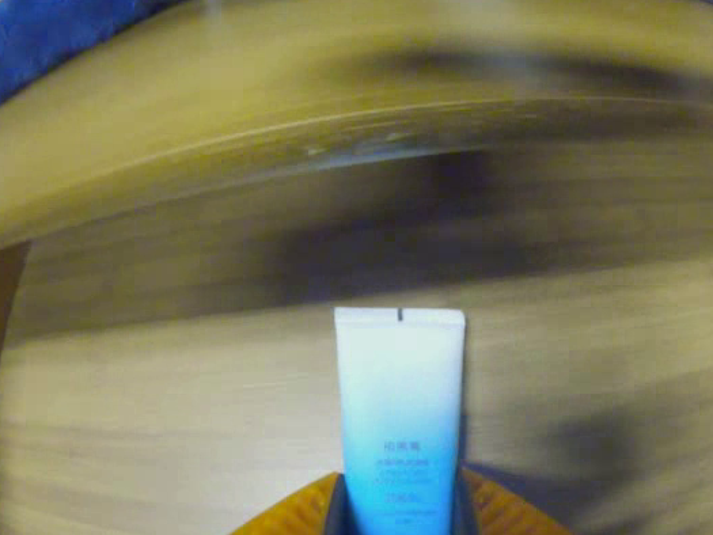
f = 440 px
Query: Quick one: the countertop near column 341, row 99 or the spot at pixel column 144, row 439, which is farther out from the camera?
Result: The spot at pixel column 144, row 439.
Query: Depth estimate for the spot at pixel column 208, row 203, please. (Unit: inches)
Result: Around 9.5in.
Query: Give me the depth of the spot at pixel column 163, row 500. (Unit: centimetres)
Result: Around 15.3cm.
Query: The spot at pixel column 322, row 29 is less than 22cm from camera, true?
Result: Yes.
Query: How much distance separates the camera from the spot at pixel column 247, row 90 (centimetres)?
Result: Around 9.4cm.
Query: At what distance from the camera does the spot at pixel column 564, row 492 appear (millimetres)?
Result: Around 136mm.
